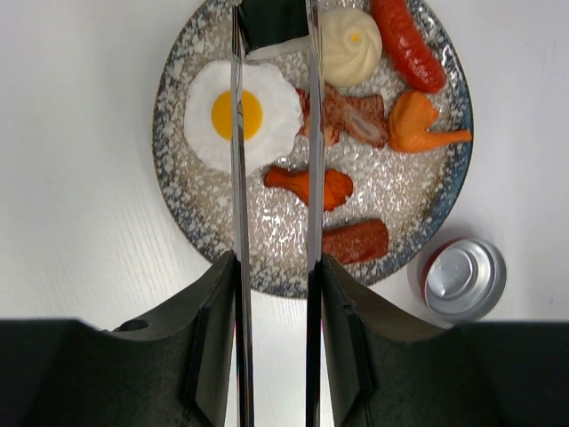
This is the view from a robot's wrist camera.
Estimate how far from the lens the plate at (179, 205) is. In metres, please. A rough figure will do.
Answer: 0.28
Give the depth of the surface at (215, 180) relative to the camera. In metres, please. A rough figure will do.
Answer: 0.29
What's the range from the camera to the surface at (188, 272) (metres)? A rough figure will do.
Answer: 0.31
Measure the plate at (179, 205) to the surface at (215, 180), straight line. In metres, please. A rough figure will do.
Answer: 0.04
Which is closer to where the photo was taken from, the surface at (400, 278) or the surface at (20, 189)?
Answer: surface at (20, 189)
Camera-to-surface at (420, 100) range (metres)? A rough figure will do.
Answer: 0.29
